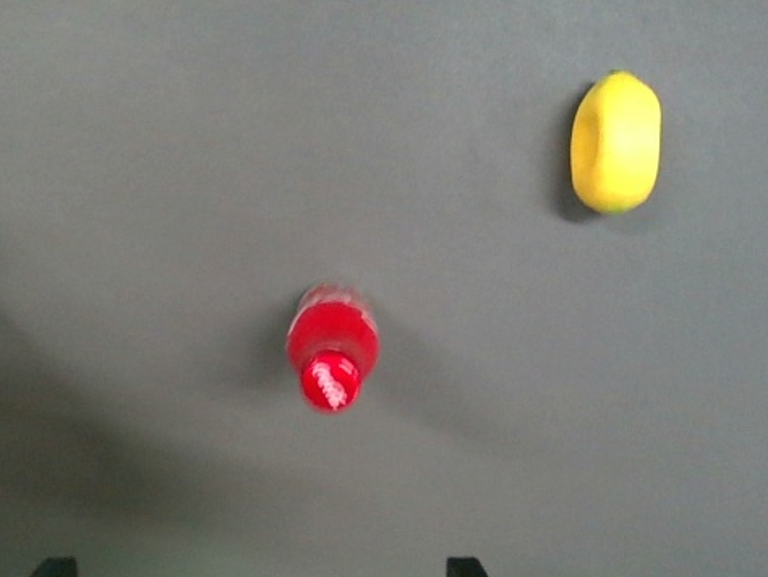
Sweeping your eyes across from the left edge, would the lemon be seen before or after the midpoint?
Answer: after
Turn the picture upside down. Is the bottle at [331, 337] now to the right or left of the lemon?
Answer: right
Suppose the image is a map with north at the bottom. Is the bottle at [331, 337] north of the lemon?
Answer: yes
